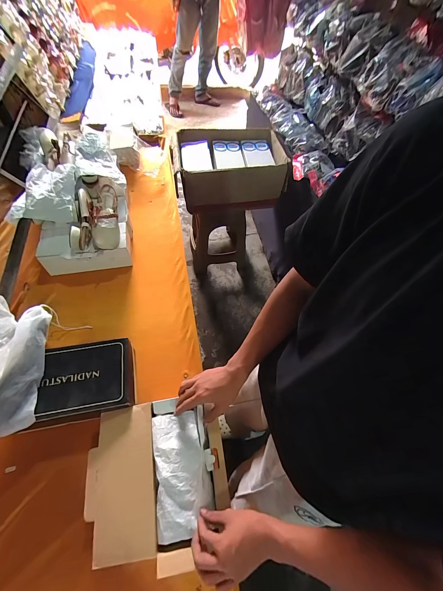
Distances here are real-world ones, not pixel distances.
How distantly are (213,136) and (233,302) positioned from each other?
2.991 feet

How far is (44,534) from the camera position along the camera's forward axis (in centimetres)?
55.5

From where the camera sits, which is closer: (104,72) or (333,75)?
(333,75)

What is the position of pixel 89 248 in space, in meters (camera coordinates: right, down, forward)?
(-0.413, -0.148, 0.805)

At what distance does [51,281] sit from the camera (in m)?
0.850

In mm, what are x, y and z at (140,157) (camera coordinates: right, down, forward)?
(-366, -622, 1160)

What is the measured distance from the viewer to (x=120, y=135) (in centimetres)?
132.4

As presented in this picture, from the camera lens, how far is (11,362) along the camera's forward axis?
535 mm

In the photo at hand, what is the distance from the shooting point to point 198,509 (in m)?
0.491

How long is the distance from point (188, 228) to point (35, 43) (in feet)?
3.961

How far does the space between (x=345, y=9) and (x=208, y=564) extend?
1852 millimetres

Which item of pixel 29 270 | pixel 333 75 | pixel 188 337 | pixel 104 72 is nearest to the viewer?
pixel 188 337

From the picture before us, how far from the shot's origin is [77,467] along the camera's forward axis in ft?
2.000

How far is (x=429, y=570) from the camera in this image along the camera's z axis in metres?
0.270

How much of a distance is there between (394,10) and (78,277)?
1438 mm

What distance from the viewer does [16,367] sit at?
1.783 ft

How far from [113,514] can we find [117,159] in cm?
123.6

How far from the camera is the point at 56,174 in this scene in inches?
34.07

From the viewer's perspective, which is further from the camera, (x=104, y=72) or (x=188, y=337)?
(x=104, y=72)

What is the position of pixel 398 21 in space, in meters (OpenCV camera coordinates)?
(0.617, -0.954, 0.898)

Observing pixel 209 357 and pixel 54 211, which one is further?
pixel 209 357

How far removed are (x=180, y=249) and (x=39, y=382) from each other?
0.561 metres

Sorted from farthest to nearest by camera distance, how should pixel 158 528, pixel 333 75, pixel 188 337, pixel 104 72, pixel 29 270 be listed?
pixel 104 72, pixel 333 75, pixel 29 270, pixel 188 337, pixel 158 528
